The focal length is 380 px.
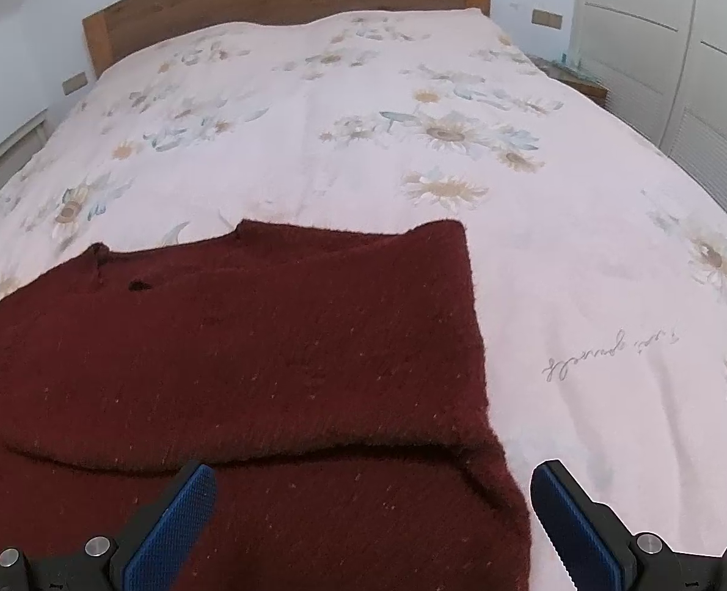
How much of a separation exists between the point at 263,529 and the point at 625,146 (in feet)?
2.305

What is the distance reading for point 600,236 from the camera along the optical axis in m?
0.305

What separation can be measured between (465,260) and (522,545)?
0.181 meters

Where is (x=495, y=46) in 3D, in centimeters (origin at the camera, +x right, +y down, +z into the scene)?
(41.1, -83.7, 98.4)

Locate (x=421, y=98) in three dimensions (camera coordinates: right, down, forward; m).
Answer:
(0.095, -0.344, 0.584)

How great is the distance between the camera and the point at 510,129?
48.3 cm

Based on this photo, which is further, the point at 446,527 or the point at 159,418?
the point at 159,418

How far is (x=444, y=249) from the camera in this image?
0.254 m

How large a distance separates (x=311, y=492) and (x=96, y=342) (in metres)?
0.206

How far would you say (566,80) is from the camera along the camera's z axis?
49.10 inches

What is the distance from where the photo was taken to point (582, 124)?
0.542 m

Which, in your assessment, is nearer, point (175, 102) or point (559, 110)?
point (559, 110)

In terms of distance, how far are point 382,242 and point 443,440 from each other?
14.9cm

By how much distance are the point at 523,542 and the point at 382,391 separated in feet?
0.360

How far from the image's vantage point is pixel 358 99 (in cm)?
58.1

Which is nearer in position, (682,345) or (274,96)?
(682,345)

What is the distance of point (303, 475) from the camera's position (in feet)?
0.579

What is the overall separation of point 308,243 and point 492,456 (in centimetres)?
20.2

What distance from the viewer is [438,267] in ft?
0.805

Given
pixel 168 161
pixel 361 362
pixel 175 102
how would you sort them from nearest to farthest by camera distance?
pixel 361 362 → pixel 168 161 → pixel 175 102

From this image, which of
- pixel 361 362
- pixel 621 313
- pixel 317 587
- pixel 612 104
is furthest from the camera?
pixel 612 104

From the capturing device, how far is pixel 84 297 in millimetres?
275

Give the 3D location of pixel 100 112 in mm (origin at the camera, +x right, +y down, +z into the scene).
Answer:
(-813, -610, 864)
